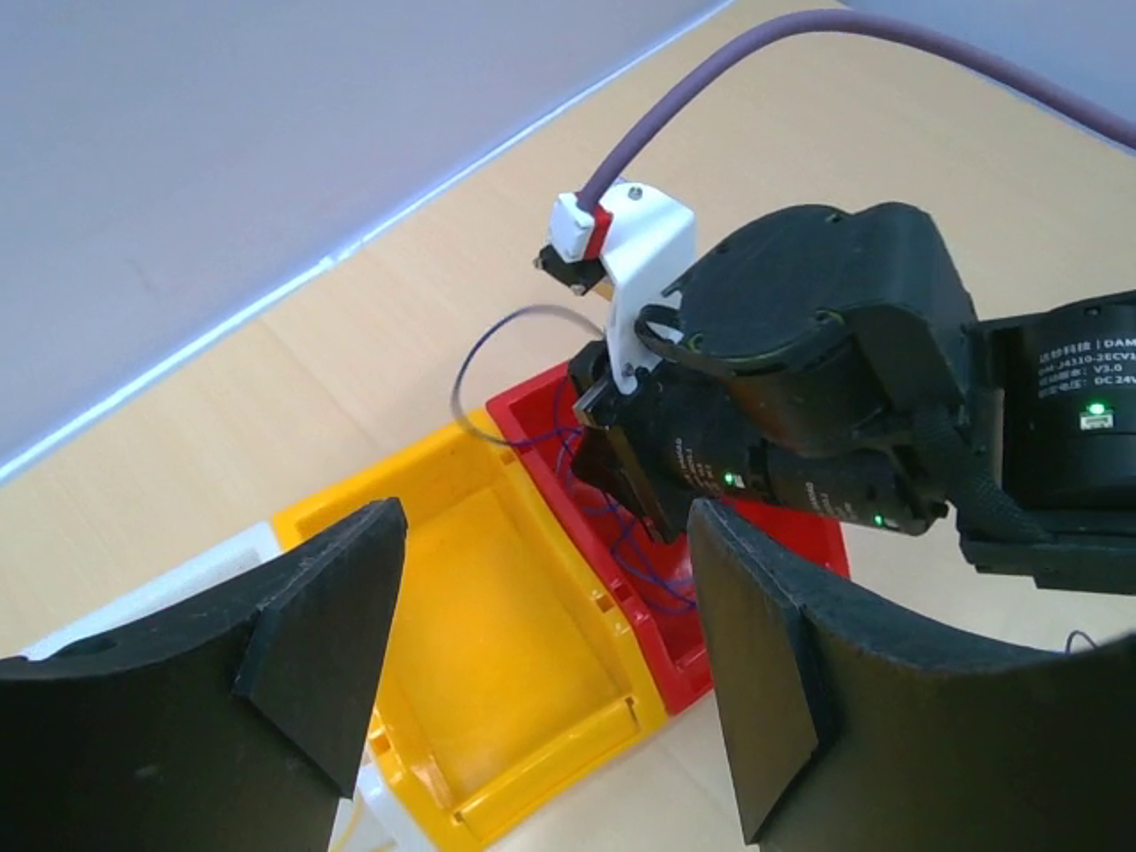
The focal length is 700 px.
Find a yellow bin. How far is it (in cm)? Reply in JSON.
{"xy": [519, 684], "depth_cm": 37.4}
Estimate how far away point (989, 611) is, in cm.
39.1
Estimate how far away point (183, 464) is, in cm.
44.0
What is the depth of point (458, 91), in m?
0.505
